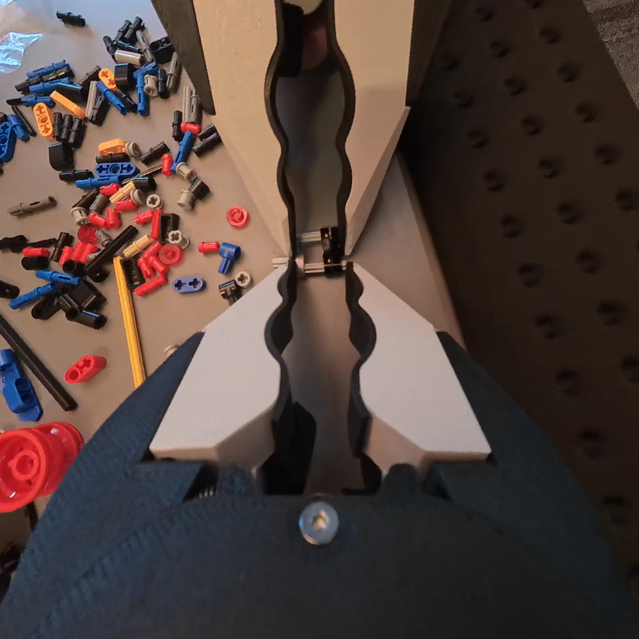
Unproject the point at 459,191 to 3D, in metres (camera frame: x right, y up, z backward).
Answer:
(0.061, 0.056, -0.135)

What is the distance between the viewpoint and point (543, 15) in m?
0.14

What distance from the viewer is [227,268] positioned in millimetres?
155

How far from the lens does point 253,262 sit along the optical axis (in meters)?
0.16

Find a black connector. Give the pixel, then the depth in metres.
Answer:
(331, 250), 0.149 metres

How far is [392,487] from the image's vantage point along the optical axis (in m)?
0.06

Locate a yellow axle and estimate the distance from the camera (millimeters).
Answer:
(129, 315), 156 millimeters

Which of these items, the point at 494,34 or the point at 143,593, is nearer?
the point at 143,593

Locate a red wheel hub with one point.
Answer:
(25, 463)

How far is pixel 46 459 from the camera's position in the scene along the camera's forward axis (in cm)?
13.4

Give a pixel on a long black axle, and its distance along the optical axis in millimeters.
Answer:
(16,344), 158 millimeters

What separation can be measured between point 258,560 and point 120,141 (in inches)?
7.95

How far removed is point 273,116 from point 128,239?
4.01 inches

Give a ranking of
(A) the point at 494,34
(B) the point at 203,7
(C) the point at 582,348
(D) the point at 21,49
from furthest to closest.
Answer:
1. (D) the point at 21,49
2. (A) the point at 494,34
3. (C) the point at 582,348
4. (B) the point at 203,7

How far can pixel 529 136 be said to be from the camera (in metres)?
0.14

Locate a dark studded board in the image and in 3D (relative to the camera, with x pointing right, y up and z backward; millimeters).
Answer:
(558,291), at (95, 12, -125)

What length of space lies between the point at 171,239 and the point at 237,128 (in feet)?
0.23

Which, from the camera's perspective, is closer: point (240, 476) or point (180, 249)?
point (240, 476)

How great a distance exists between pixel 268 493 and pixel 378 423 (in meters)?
0.10

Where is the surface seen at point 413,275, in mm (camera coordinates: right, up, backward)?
(45, 22, -151)

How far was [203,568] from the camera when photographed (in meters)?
0.05

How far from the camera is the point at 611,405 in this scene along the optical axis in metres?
0.12
